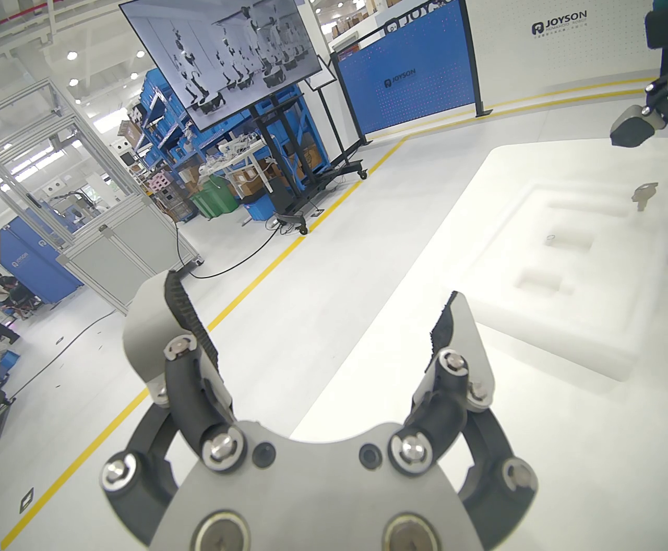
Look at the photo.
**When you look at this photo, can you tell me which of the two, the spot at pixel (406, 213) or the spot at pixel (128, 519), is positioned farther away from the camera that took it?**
the spot at pixel (406, 213)

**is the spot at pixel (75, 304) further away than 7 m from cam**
no

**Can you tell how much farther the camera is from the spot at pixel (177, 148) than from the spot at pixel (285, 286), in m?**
2.70 m

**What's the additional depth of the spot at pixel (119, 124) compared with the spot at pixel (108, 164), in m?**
2.37 m

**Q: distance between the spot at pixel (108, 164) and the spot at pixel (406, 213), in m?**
2.70 m

